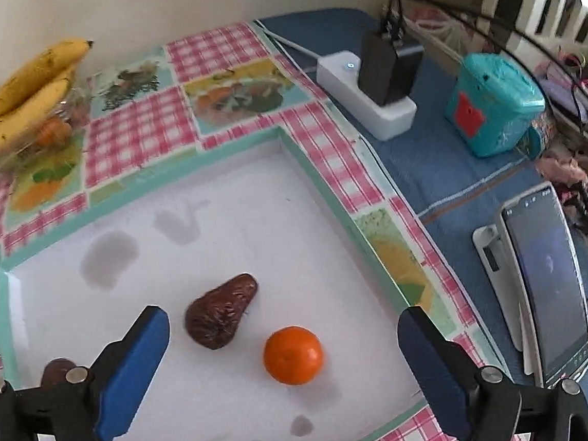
need width of the tangerine
Answer in centimetres.
3.6
